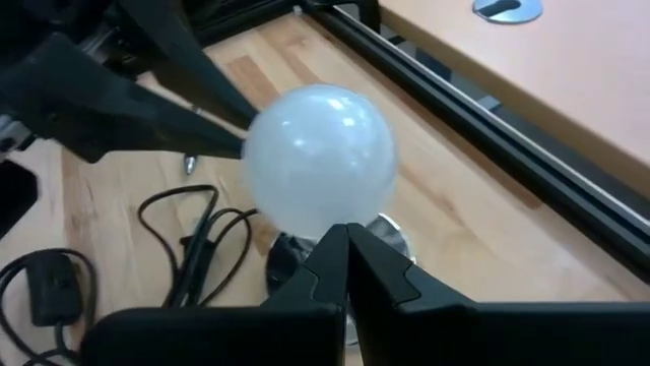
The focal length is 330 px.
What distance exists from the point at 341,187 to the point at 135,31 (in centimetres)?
10.4

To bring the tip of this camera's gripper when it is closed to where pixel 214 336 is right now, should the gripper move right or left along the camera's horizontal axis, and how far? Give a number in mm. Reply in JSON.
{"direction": "left", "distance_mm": 22}

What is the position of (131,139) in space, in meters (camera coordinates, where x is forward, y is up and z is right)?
(0.142, 0.018, -0.083)

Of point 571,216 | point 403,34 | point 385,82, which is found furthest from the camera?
point 403,34

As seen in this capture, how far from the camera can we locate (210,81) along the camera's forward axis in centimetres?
13.2

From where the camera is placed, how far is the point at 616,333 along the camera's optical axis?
0.117 ft

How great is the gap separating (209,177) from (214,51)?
21.4 cm

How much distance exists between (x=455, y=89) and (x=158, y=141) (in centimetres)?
25.4

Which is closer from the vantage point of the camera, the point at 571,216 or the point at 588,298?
the point at 588,298

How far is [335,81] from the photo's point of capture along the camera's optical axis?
1.169 ft

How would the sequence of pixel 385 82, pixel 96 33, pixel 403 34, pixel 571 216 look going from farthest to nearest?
pixel 403 34 → pixel 385 82 → pixel 571 216 → pixel 96 33

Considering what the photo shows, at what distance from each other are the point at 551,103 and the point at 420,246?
7.15 inches

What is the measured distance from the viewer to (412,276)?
0.231 feet

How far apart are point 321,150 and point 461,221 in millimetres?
168

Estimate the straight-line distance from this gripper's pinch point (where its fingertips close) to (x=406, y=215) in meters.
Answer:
0.149

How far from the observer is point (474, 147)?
27.8 centimetres

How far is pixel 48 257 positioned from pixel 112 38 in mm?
209

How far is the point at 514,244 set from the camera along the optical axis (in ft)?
0.735

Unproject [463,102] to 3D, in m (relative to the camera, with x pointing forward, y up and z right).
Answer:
(0.288, 0.070, 0.122)

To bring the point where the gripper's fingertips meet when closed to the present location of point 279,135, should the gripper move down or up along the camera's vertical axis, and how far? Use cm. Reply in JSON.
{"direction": "up", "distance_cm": 3.4}

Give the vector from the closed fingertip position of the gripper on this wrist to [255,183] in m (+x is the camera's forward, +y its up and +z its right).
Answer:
(0.011, 0.018, -0.035)

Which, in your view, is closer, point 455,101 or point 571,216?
point 571,216

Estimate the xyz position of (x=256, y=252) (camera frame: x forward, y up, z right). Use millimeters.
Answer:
(247, -52, -50)

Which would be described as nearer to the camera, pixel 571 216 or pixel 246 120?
pixel 246 120

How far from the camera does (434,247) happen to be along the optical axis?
23.1cm

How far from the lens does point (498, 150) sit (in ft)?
0.848

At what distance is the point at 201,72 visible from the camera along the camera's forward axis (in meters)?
0.132
